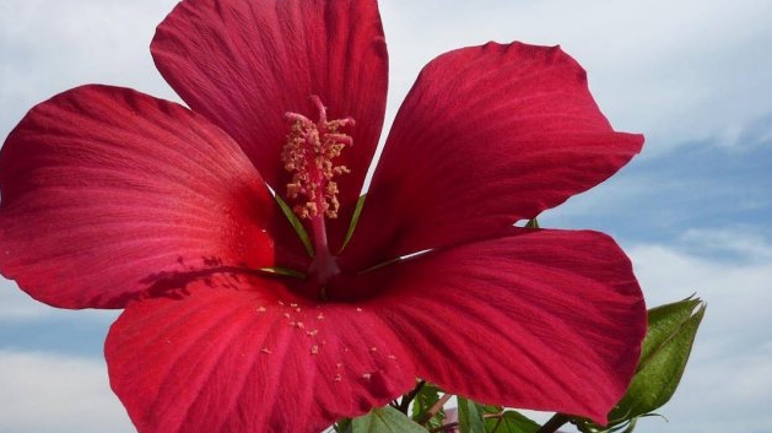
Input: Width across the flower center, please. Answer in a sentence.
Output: In reality, the flower center is 1.7 cm wide.
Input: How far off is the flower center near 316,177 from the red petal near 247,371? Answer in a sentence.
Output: The red petal near 247,371 and the flower center near 316,177 are 9.6 cm apart.
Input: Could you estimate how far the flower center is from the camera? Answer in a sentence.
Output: The depth at the flower center is 40.2 cm.
